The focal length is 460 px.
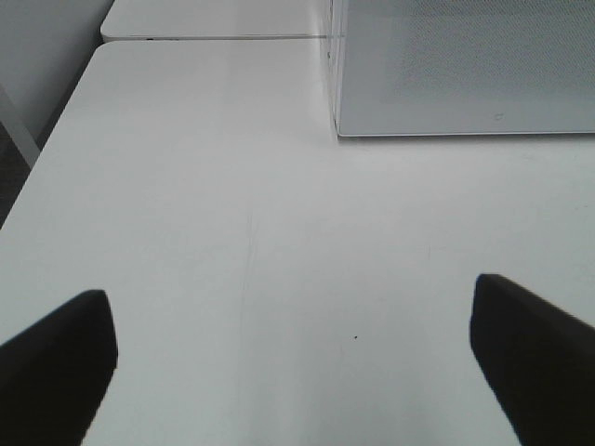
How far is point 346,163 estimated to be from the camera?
0.511 meters

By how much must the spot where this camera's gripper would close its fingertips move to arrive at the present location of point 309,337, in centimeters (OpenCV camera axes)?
(1.1, 8.0, 25.8)

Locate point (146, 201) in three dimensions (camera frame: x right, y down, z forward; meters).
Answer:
(-0.156, -0.002, 0.482)

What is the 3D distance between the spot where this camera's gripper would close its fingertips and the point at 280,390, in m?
0.256

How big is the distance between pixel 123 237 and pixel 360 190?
24.4 centimetres

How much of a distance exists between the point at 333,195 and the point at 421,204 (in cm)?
9.0

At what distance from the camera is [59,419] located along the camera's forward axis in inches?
3.74

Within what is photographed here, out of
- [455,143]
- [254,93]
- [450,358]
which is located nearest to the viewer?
[450,358]

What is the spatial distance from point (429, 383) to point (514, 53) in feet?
1.030

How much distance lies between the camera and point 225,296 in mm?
405

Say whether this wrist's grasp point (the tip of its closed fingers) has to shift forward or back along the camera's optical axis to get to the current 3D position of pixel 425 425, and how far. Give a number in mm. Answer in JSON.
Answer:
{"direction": "forward", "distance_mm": 213}

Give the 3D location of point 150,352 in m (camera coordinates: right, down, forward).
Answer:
(-0.117, 0.121, 0.373)

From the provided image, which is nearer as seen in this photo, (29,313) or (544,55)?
(29,313)

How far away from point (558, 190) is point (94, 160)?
0.502 metres

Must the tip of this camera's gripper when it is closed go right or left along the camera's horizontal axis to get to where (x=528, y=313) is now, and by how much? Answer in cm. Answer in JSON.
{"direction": "right", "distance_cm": 4.8}

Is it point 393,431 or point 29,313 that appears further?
point 29,313

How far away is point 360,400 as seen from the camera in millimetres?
345

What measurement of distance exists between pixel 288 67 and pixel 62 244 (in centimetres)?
37.0

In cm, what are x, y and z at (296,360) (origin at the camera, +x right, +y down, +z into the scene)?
(0.0, 12.6, 36.6)

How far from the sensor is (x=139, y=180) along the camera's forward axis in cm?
50.1

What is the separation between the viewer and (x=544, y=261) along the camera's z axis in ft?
1.383

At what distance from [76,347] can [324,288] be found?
12.55 inches

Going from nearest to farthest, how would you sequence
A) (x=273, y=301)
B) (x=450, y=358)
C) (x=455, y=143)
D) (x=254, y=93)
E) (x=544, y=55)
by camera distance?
(x=450, y=358)
(x=273, y=301)
(x=544, y=55)
(x=455, y=143)
(x=254, y=93)

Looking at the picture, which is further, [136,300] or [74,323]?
[136,300]

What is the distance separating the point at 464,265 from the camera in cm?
42.1

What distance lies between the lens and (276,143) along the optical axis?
0.538m

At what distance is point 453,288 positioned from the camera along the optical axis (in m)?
0.406
